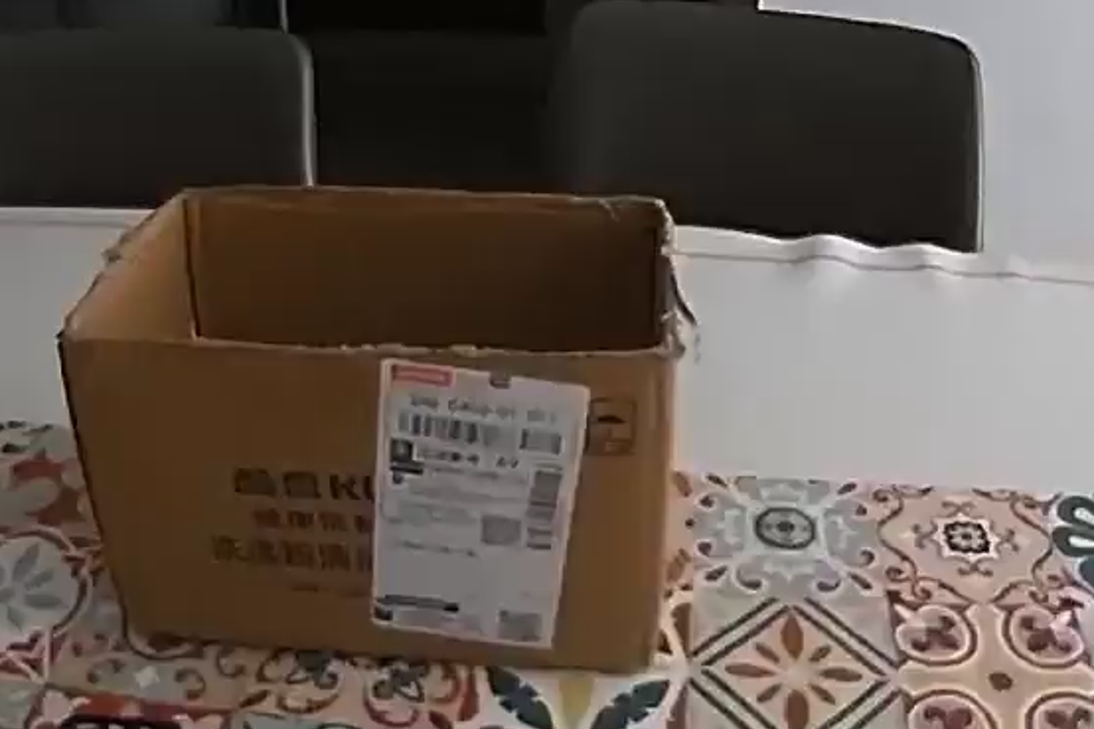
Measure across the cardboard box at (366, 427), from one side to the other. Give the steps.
Actual size ≈ 21.3 cm
Edges: (355, 652), (378, 190)
Size in pixels = √((378 − 355)² + (652 − 190)²) = 463 px
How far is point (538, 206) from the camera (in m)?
0.557
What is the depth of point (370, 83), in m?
3.223
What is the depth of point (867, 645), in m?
0.530
